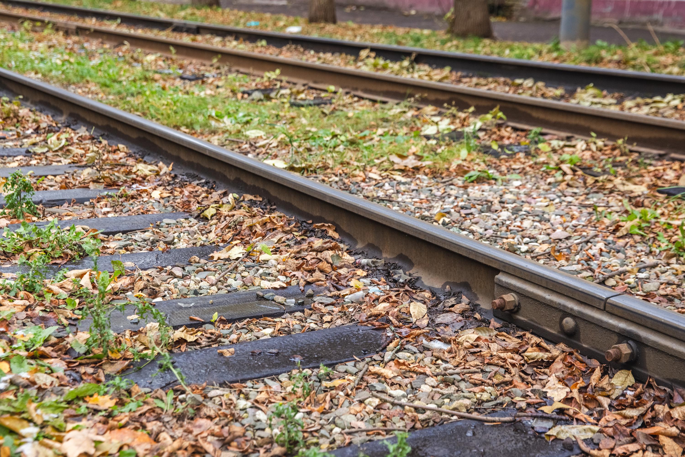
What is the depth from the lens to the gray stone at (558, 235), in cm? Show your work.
Edge pixels: (550, 234), (570, 234)
Real size parallel to the image plane ≈ 12.6 cm
Size in the image = 570 − 550 = 20 px
Focal length ≈ 680 px
Depth = focal length × real size / size in the image = 680 × 12.6 / 20 = 428.4 cm
